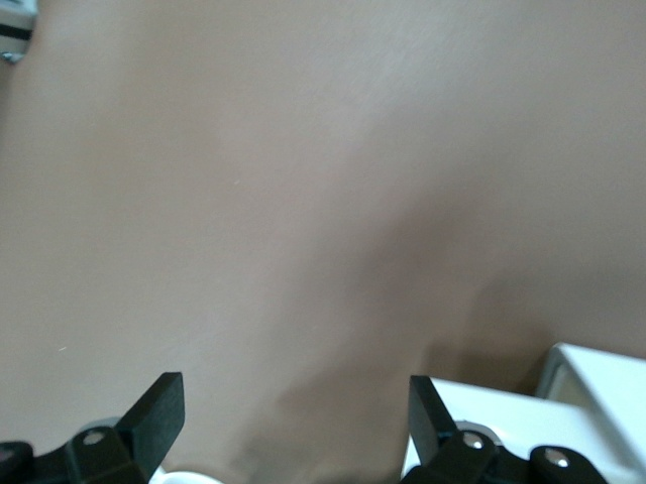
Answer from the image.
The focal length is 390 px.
Are the camera and the point at (424, 260) less than 80 cm apart? yes
How far do you reckon the point at (424, 260) is from the point at (463, 66)? (Unit: centimeters) 16.7 cm
Depth estimate for the point at (525, 114), please. (Unit: centimeters) 30.9 cm
Tell me the distance between the camera and the point at (129, 372). (Unit: centimeters) 47.5 cm
Which is nearer to us in this shot, the point at (145, 315) or the point at (129, 129)? the point at (129, 129)
Depth check: is the point at (463, 66) in front of the point at (148, 79) from the camera's point of view? yes
Estimate how far the point at (148, 79) lies from the point at (129, 372) in the physical scene. (Unit: centimeters) 34.1 cm
